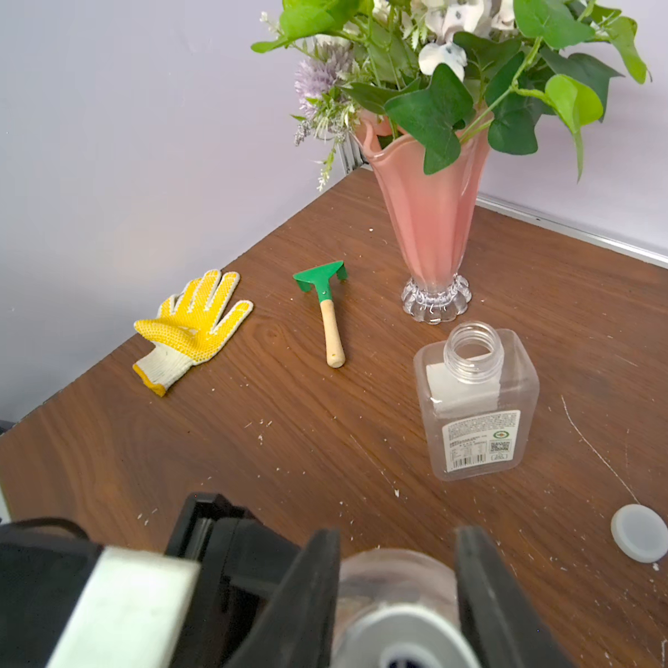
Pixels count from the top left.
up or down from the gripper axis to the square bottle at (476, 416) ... down
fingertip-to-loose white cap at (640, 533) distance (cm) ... 32.7
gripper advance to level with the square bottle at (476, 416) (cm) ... 16.5
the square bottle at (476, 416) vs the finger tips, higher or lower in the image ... higher
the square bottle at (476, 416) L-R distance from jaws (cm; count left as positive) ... -6.9
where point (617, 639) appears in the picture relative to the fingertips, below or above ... below
